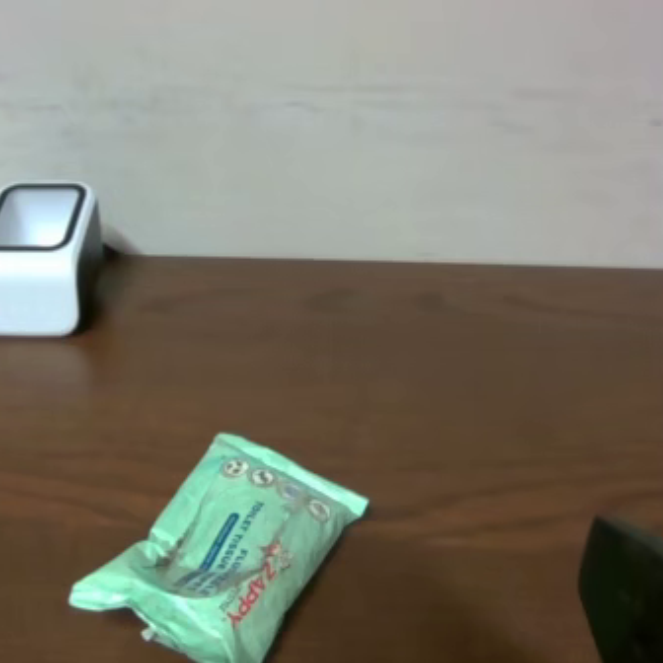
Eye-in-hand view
- distance from camera to the green pack: 25.7 cm
- the green pack left-right offset: left: 1.5 cm
